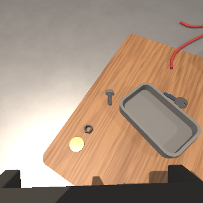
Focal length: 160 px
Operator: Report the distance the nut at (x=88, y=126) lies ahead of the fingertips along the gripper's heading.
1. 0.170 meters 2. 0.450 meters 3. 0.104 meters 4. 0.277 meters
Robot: 1
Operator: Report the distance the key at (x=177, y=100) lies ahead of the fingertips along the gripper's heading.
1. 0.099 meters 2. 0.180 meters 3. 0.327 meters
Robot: 2
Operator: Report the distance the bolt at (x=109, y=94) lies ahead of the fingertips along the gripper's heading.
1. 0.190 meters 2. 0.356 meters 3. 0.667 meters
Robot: 1
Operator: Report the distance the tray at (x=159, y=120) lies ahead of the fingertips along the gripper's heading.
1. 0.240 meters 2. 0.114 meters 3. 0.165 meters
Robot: 3
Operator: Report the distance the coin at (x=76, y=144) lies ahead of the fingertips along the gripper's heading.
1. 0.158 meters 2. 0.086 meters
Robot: 1
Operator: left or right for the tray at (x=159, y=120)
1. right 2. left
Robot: 1
